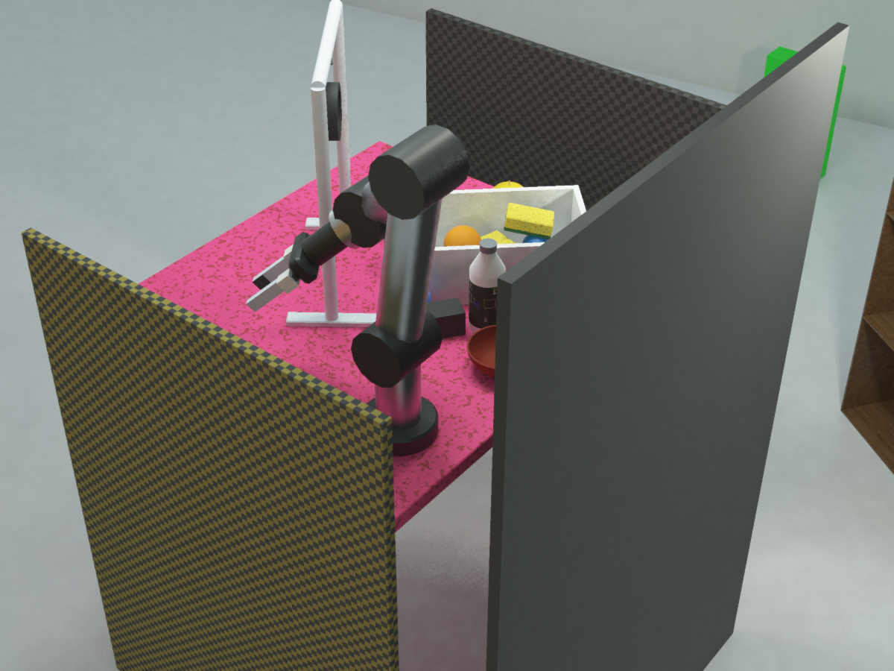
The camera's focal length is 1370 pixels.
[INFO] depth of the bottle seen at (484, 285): 2.34m
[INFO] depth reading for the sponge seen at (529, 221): 2.50m
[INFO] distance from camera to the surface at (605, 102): 2.75m
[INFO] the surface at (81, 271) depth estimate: 2.21m
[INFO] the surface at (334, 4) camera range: 2.38m
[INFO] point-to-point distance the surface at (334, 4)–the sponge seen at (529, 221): 0.52m
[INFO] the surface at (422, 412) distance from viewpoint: 2.18m
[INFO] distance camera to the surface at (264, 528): 2.24m
